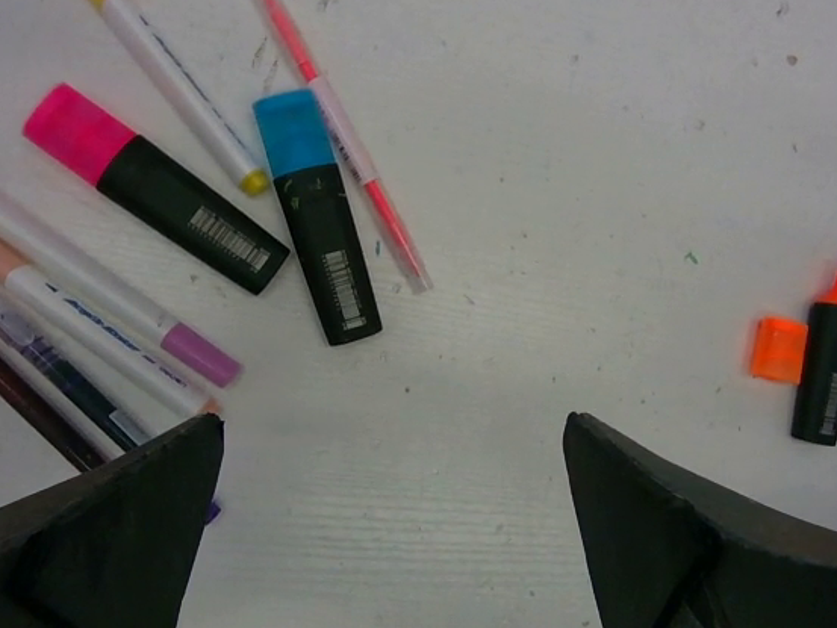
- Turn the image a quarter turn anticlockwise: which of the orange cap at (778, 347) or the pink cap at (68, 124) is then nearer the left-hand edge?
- the pink cap
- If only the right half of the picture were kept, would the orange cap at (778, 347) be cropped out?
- no
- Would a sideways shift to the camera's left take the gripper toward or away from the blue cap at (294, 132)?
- toward
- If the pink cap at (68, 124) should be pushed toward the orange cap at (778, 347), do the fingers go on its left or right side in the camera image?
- left
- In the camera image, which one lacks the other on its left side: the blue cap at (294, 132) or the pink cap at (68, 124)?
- the pink cap
